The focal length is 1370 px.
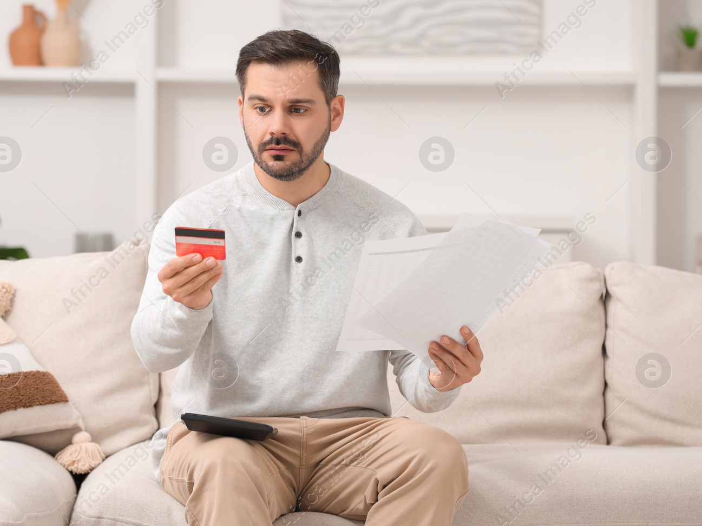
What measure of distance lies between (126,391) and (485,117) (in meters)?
2.67

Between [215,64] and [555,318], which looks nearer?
[555,318]

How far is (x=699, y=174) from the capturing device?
5.73m

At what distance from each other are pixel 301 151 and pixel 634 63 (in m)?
3.11

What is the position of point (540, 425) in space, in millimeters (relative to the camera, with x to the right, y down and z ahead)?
(471, 402, 3412)

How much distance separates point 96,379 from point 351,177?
0.82m

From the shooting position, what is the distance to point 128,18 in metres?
5.64

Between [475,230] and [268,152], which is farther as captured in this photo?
[268,152]

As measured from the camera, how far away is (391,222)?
120 inches

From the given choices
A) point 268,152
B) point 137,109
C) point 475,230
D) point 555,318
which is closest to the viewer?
point 475,230

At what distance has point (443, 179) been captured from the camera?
568 cm

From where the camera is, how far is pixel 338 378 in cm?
277

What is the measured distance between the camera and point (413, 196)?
569 centimetres

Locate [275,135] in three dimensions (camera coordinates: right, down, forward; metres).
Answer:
(-0.15, -0.26, 2.78)

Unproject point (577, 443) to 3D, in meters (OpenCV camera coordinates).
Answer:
(0.56, 0.44, 3.38)

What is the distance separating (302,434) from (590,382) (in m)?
1.16

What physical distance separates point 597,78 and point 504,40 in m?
0.42

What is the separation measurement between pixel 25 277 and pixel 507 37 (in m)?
2.72

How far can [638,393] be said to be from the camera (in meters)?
3.46

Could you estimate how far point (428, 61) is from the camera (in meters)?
5.67

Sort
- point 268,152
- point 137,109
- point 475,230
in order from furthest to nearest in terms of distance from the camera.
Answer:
point 137,109 → point 268,152 → point 475,230

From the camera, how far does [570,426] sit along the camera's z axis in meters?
3.43

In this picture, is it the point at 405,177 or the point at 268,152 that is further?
the point at 405,177
